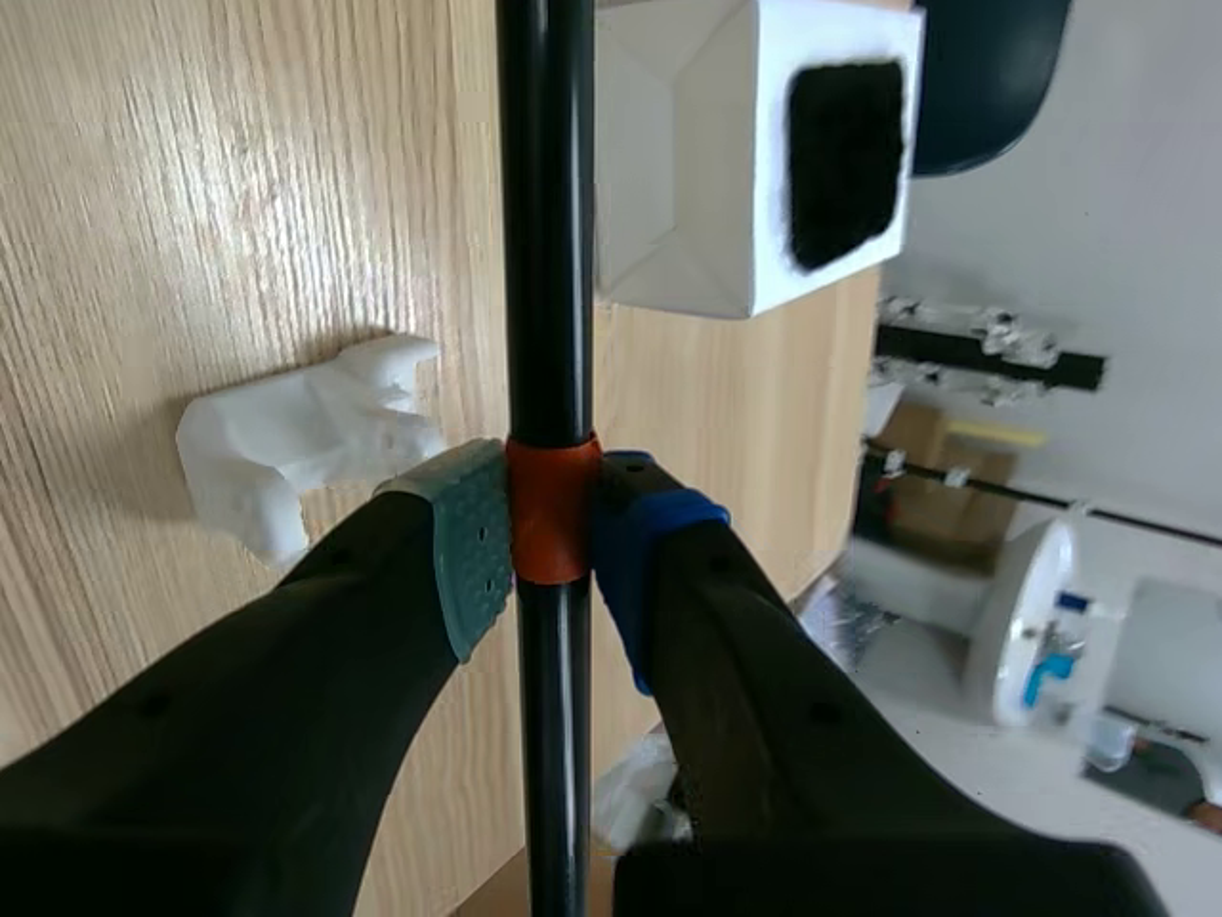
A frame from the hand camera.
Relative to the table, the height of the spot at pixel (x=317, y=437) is 2 centimeters.
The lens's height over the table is 23 centimeters.
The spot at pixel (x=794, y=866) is 22 centimeters above the table.
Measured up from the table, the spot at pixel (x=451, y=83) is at 0 centimeters.
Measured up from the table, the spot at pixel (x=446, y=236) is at 0 centimeters.
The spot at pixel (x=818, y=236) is 8 centimeters above the table.
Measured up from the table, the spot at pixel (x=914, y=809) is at 22 centimeters.
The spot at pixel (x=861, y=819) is 22 centimeters above the table.
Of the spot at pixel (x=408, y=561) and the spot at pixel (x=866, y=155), the spot at pixel (x=408, y=561) is higher.
